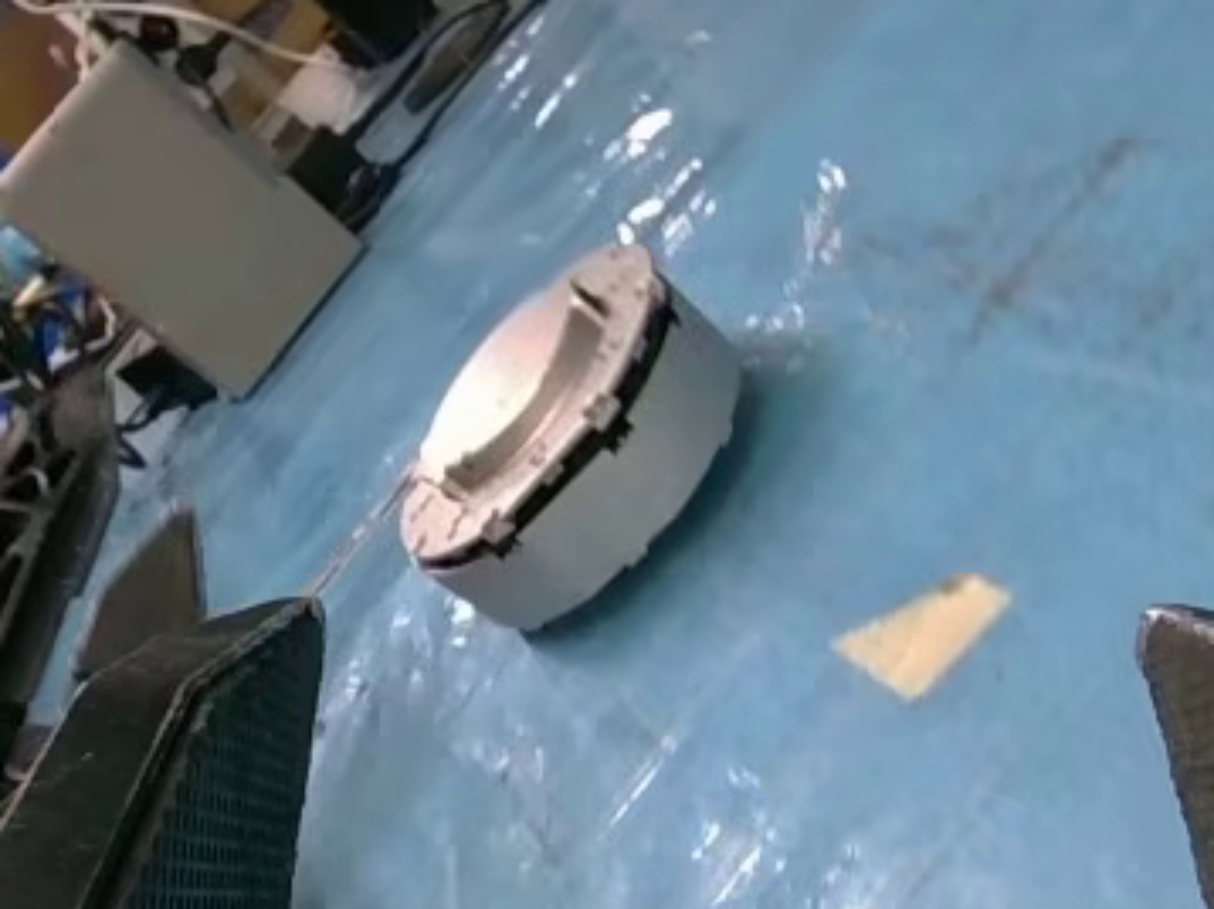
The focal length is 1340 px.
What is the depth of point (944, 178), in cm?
32.6
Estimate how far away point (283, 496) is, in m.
0.572
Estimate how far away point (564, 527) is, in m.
0.294
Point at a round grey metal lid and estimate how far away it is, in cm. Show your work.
Location: (534, 391)
Endpoints: (403, 539), (652, 266)
Size in the image = sqrt((652 - 403)^2 + (539 - 266)^2) = 369 px
Physical size: about 8.9 cm
Distance from the camera = focal length * physical size / size in the image = 1340 * 8.9 / 369 = 32.3 cm
